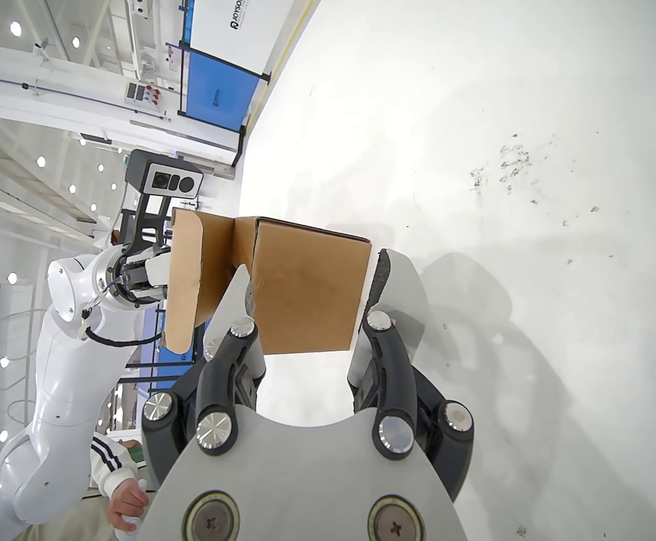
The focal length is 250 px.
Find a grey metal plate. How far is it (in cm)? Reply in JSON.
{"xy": [297, 483], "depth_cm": 5.0}
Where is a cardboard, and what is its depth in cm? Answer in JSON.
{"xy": [306, 273], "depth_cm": 14.6}
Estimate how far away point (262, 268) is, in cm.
13.9
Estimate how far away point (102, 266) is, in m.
0.250
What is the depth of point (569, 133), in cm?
7.6
